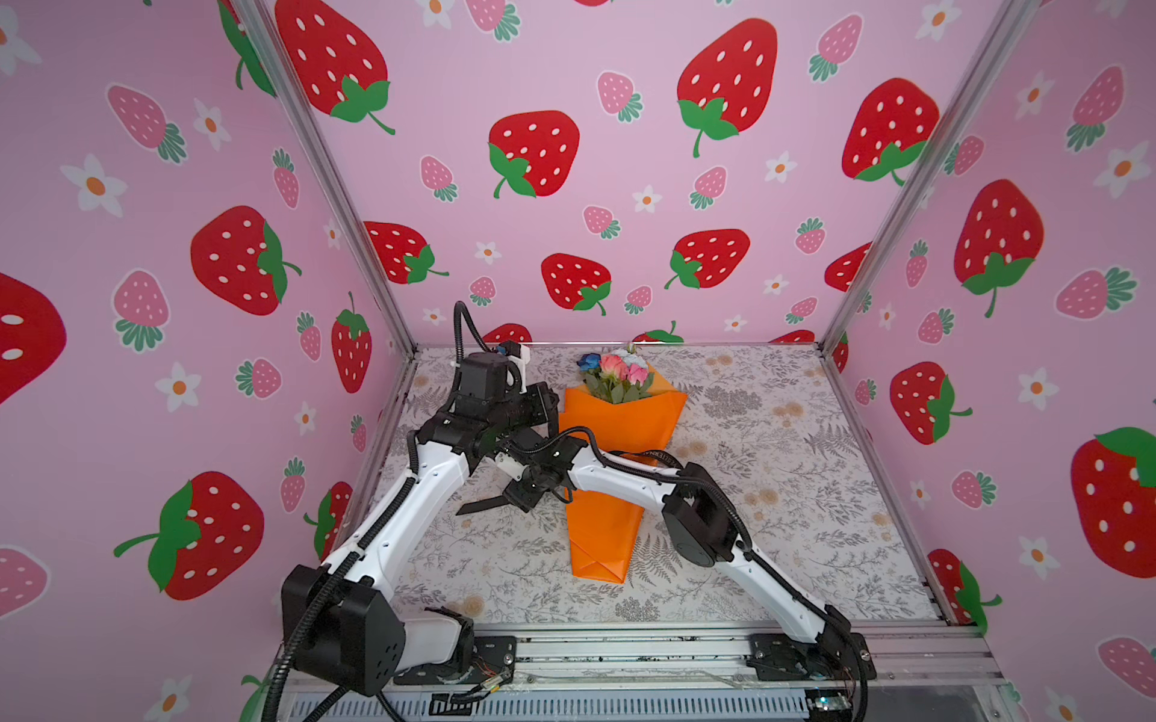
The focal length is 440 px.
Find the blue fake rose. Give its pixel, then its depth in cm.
(589, 361), 113.9 cm
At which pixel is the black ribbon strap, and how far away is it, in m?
(503, 502), 0.947 m
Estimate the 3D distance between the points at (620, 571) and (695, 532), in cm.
29.9
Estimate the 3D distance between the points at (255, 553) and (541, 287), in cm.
79.2
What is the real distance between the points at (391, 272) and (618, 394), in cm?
64.2
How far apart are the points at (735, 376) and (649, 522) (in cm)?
48.4
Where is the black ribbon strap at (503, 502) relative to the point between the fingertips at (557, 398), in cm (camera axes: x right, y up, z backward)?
-12.9, -22.8, -13.9
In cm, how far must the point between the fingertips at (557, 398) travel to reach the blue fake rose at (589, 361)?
34.6
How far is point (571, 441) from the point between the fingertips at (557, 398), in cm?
10.0
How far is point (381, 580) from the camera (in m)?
0.424
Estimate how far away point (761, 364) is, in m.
1.209
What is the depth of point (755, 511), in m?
0.931
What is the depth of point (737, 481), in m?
0.978
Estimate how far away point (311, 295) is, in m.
0.785
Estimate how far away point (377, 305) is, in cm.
112.5
